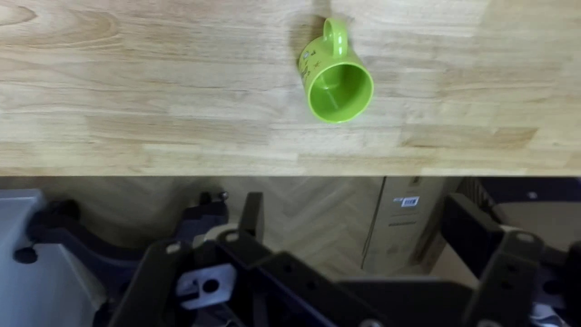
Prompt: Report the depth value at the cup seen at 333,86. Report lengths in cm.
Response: approx. 50.6 cm

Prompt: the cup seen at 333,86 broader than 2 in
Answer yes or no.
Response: yes

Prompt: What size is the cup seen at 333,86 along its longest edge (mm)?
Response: approx. 121 mm

